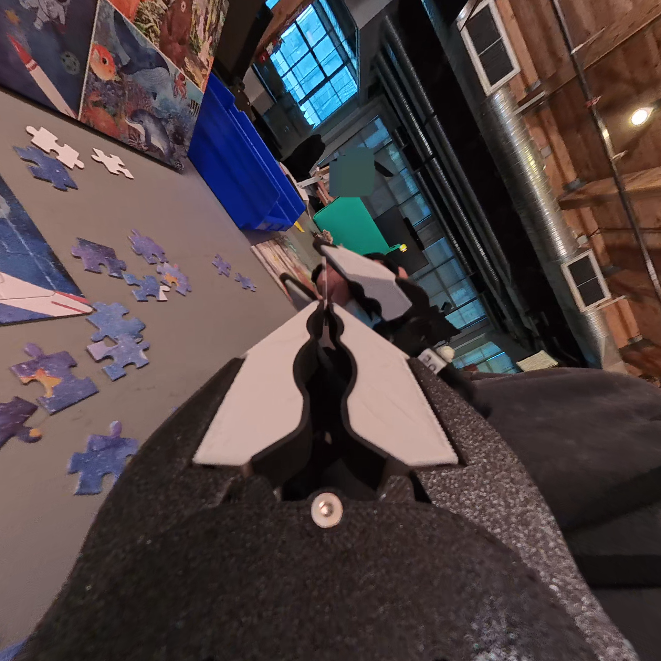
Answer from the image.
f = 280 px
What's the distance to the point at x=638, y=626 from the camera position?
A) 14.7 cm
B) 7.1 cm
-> A) 14.7 cm
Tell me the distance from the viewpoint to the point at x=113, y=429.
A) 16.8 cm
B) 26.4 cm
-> A) 16.8 cm
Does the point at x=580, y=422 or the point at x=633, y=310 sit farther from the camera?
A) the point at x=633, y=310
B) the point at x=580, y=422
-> A) the point at x=633, y=310
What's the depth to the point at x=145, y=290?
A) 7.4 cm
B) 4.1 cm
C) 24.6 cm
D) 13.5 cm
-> C) 24.6 cm
